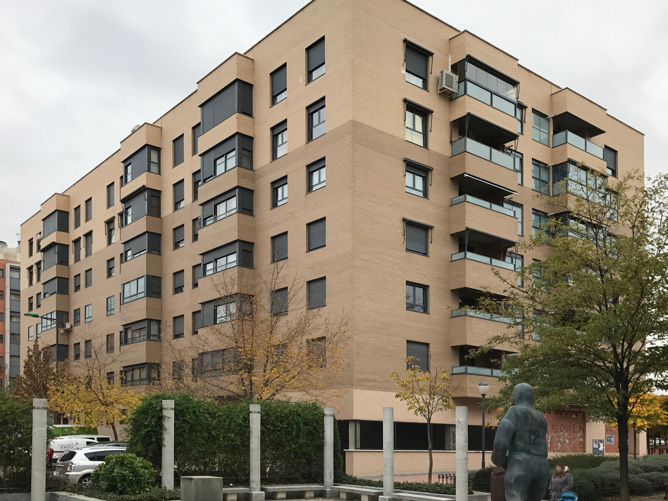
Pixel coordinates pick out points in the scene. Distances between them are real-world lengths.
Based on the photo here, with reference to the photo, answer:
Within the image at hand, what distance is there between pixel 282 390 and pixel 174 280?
17.8 metres

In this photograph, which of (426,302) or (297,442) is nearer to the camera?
(297,442)

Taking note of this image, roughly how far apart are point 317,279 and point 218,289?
7090 mm

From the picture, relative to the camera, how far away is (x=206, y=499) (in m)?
15.7

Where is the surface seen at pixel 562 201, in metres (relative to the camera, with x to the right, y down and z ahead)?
(7.83, -1.69, 26.41)

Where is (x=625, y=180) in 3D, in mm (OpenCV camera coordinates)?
(10237, -2459, 26938)

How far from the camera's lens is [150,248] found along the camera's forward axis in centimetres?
5079

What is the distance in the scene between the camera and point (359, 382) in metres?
33.6

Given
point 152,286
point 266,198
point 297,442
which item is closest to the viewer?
point 297,442

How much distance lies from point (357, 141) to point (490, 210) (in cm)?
865

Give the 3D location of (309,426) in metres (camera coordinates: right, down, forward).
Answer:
(-0.81, 5.79, 25.47)

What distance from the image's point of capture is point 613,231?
1792 inches

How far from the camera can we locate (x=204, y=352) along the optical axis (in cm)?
4255

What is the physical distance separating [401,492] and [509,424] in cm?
1291

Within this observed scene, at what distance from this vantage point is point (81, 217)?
63376mm

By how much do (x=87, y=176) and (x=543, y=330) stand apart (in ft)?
161

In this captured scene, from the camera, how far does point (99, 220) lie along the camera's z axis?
59800 mm

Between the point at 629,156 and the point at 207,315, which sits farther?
the point at 629,156

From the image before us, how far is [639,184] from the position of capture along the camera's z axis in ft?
162

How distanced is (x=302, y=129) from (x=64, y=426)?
25.8 m

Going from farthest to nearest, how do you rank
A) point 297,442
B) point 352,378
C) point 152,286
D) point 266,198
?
point 152,286, point 266,198, point 352,378, point 297,442

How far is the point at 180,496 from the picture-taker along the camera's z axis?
17543 mm
